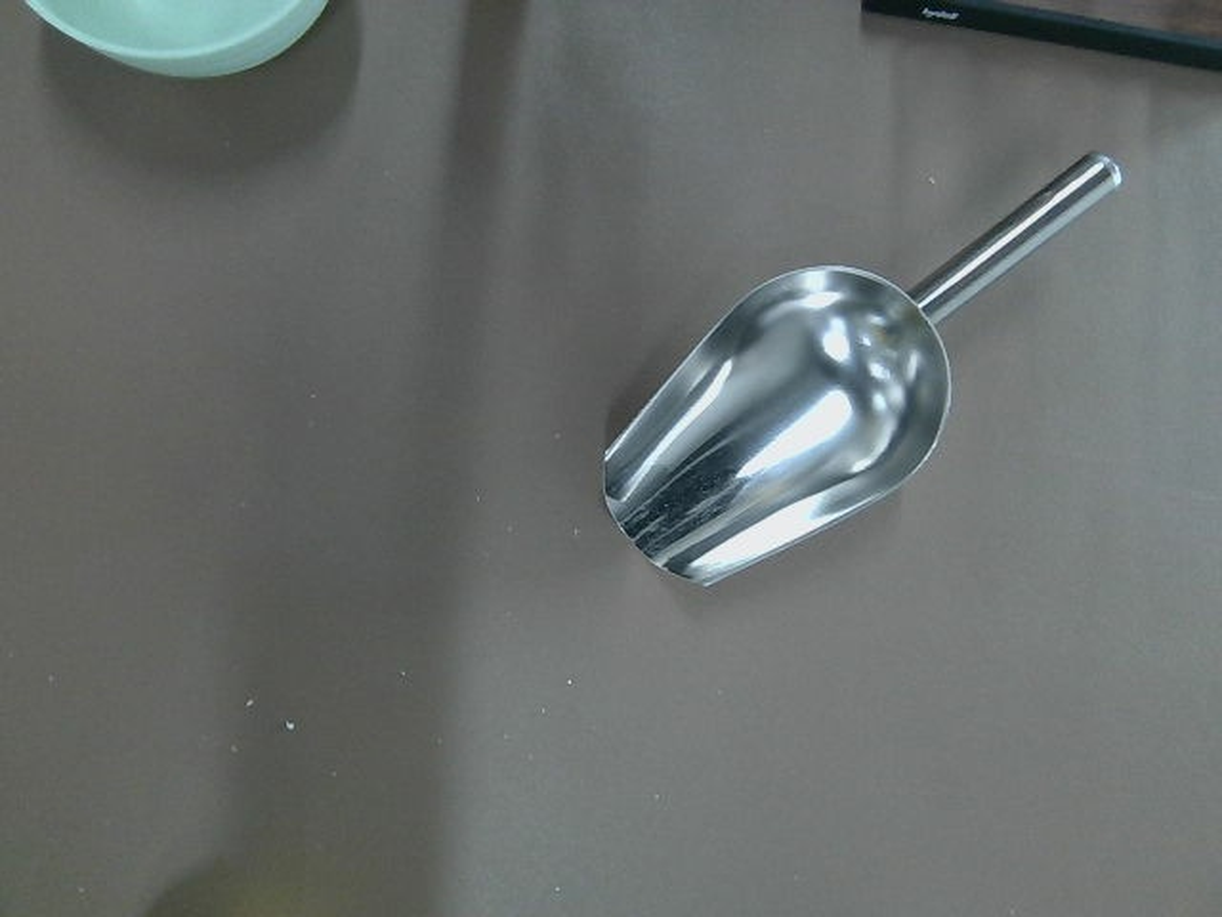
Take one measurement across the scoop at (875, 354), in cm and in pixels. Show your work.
True span ≈ 8.8 cm
Opposite edges: (793, 271), (944, 423)
Apparent span = √((944 − 793)² + (423 − 271)²) = 214 px
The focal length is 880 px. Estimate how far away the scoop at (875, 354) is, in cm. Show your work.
Distance = focal length × true span ÷ apparent span = 880 × 8.8 ÷ 214 = 36.2 cm
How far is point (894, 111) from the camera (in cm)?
39.6
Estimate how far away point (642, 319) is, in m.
0.386
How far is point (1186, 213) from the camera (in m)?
0.401
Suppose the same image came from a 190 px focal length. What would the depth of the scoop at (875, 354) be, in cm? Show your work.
Distance = focal length × true span ÷ apparent span = 190 × 8.8 ÷ 214 = 7.8 cm
